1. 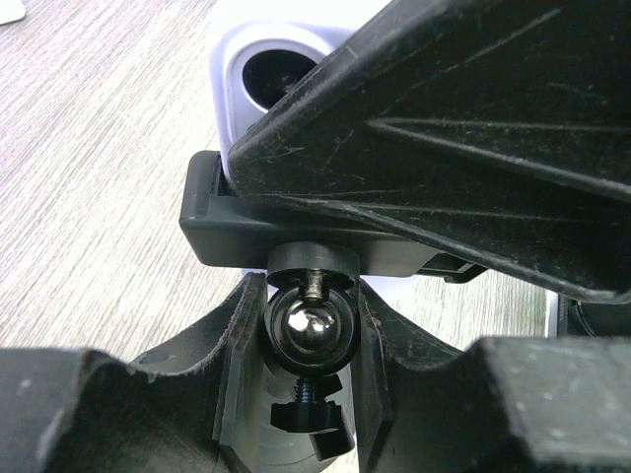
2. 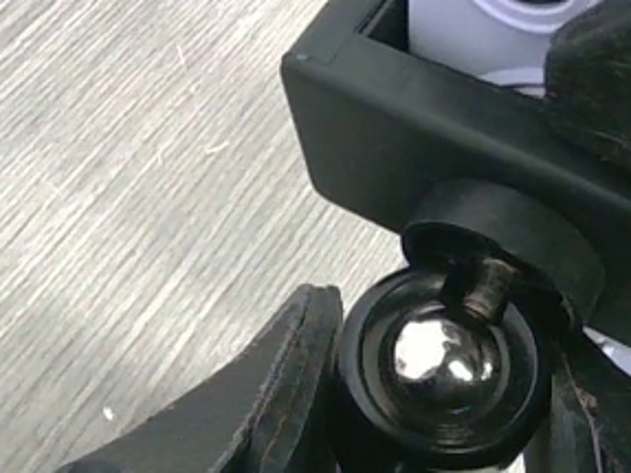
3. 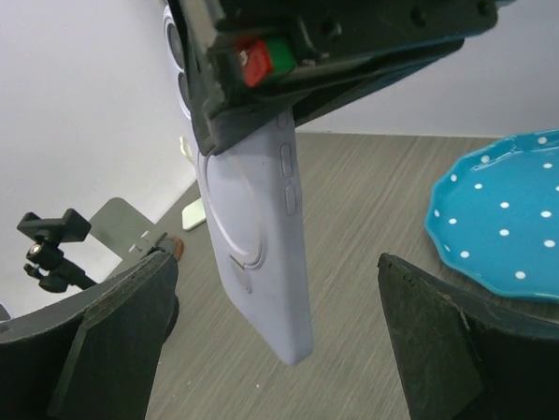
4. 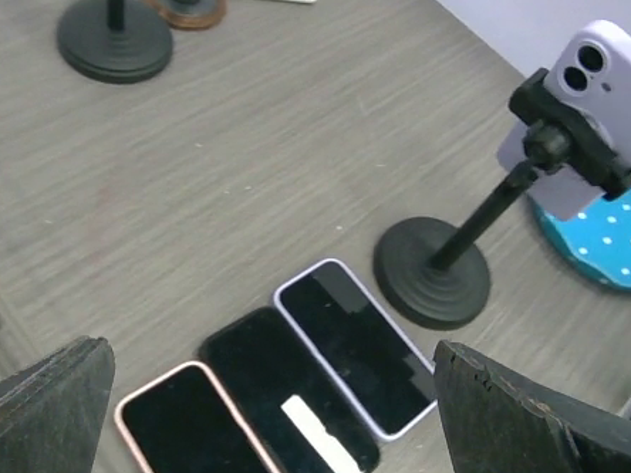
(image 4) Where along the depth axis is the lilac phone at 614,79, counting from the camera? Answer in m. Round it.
0.31
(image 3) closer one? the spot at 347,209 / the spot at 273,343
spot at 273,343
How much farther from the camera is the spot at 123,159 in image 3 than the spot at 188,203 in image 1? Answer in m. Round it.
0.58
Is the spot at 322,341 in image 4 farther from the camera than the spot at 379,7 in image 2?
Yes.
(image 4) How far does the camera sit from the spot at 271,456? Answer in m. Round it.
0.38
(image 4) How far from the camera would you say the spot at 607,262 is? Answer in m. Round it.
0.58
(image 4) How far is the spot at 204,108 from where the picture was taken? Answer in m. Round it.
0.55
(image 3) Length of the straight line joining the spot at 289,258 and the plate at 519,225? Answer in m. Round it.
0.28
